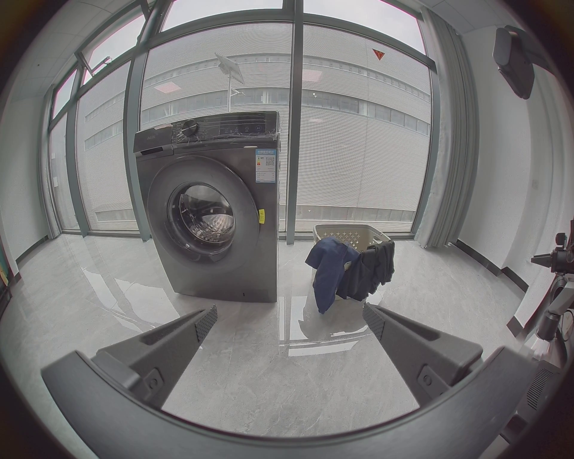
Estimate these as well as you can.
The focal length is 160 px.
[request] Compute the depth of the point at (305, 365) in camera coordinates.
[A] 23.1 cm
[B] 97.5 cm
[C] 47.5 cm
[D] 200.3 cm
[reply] [C] 47.5 cm
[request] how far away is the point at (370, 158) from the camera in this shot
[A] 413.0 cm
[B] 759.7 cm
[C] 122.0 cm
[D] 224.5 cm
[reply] [C] 122.0 cm
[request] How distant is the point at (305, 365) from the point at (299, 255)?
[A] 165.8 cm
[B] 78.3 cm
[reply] [B] 78.3 cm
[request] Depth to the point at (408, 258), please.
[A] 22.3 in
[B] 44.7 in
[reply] [B] 44.7 in
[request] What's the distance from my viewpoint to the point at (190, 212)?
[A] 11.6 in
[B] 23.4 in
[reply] [B] 23.4 in
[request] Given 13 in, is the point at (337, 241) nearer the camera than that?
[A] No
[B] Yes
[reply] [A] No
